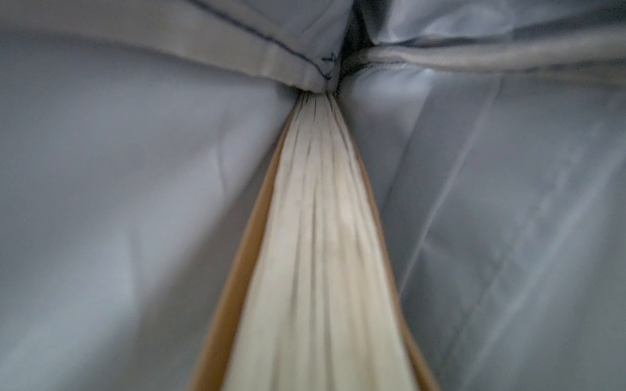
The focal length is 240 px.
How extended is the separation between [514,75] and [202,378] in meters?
0.100

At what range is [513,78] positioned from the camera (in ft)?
0.196

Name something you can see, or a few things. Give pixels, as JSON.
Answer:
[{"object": "brown-covered book", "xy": [323, 242]}]

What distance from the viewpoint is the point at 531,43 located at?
55 mm

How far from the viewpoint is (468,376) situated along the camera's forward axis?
0.063 metres

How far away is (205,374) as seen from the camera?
0.054 metres

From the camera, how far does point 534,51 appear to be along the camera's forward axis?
0.054 m

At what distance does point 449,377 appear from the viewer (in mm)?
72

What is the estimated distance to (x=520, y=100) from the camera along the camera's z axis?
0.191 ft

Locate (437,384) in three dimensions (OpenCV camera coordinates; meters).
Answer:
(0.043, 0.061, 0.083)

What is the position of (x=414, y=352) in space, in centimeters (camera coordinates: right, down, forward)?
(2.4, 3.6, 5.8)

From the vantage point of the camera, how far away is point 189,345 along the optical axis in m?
0.082
